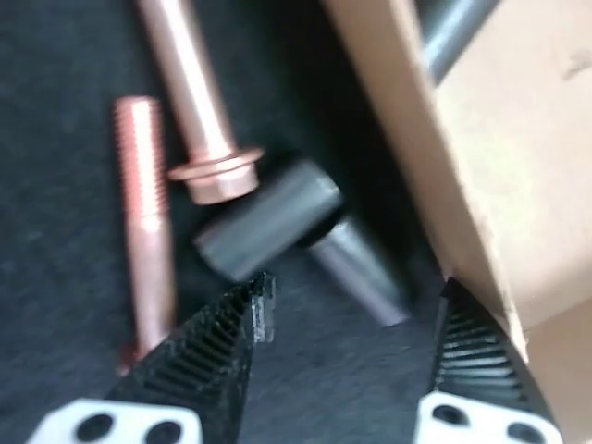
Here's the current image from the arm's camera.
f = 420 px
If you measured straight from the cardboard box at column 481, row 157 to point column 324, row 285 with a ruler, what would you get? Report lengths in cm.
approx. 6.1 centimeters
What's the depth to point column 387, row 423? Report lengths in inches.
approx. 6.2 inches
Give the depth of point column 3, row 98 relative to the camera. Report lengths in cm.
approx. 9.2 centimeters
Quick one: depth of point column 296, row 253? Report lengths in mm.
approx. 125 millimeters
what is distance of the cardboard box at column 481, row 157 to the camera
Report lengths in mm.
approx. 125 millimeters
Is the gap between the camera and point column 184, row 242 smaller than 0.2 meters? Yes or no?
yes
